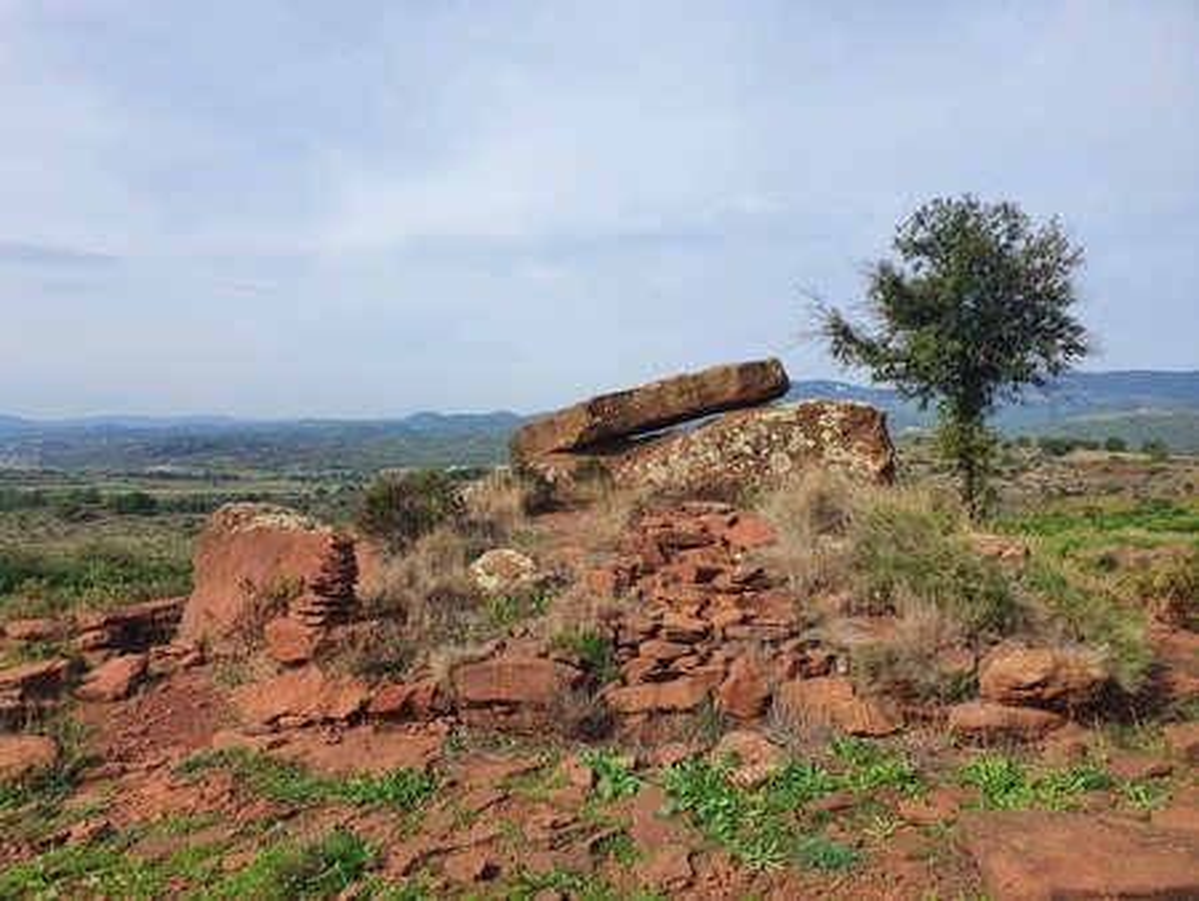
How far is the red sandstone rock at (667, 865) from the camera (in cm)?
416.0
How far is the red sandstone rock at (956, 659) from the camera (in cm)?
589.8
